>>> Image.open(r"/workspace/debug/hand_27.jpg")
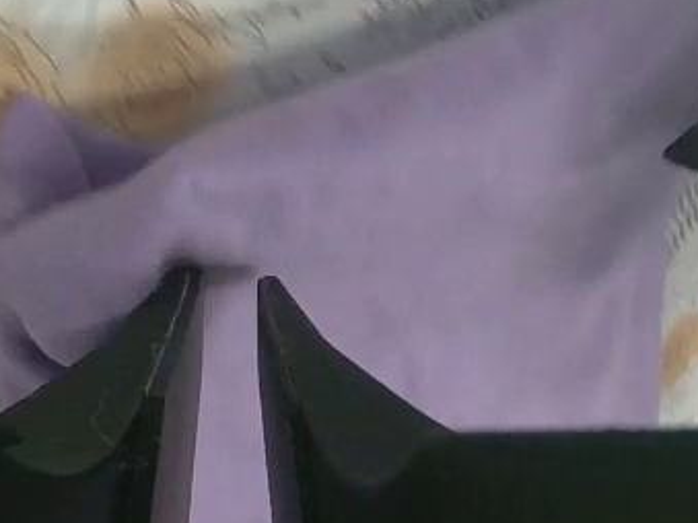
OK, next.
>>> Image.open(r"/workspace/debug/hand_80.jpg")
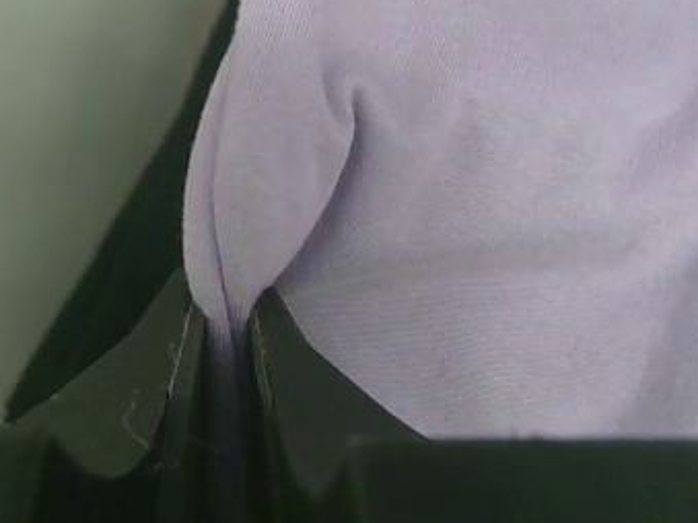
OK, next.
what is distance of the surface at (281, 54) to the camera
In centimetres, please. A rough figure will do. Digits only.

14

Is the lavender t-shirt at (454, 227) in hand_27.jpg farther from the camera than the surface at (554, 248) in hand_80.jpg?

Yes.

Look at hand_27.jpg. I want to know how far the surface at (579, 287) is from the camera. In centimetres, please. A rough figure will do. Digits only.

27

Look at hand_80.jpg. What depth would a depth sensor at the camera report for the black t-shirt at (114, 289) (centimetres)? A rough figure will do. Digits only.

23

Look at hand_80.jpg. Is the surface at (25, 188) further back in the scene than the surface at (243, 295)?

Yes.

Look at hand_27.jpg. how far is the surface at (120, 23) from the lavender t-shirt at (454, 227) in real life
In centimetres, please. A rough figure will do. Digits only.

10

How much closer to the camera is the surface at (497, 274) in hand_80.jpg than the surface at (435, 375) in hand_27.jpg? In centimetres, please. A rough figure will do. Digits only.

7

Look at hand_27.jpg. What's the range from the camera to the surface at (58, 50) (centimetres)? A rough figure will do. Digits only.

14

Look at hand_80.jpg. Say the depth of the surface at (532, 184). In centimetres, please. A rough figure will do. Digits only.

17

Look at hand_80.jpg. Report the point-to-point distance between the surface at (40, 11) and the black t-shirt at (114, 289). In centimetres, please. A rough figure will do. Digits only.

9

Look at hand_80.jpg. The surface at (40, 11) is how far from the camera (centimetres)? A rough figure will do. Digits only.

17

